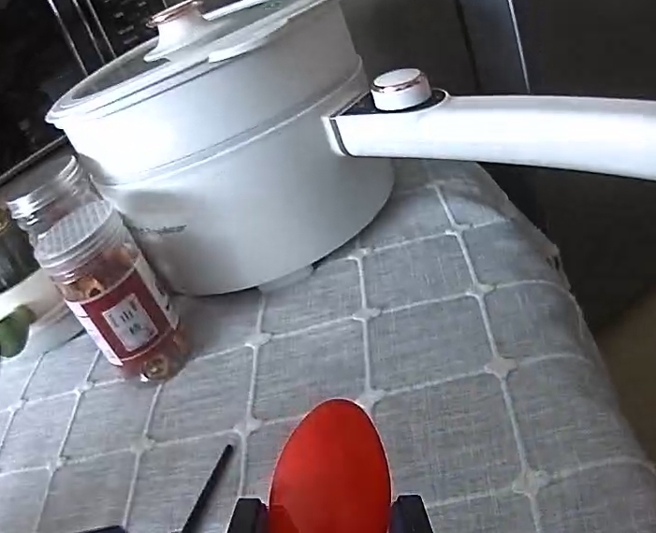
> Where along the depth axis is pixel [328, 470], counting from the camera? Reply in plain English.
The camera sees pixel [328, 470] at a depth of 4.5 inches.
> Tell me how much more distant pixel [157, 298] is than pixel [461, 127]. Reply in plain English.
Depth-wise, pixel [157, 298] exceeds pixel [461, 127] by 2.0 inches.
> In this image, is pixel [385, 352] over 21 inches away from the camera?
No.
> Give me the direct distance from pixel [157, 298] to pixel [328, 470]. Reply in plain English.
The estimated distance from pixel [328, 470] to pixel [157, 298] is 10.6 inches.
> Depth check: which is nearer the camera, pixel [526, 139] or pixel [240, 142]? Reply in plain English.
In the comparison between pixel [526, 139] and pixel [240, 142], the closer to the camera is pixel [526, 139].
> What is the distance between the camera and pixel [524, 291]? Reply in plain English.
Looking through the camera, pixel [524, 291] is about 13.0 inches away.
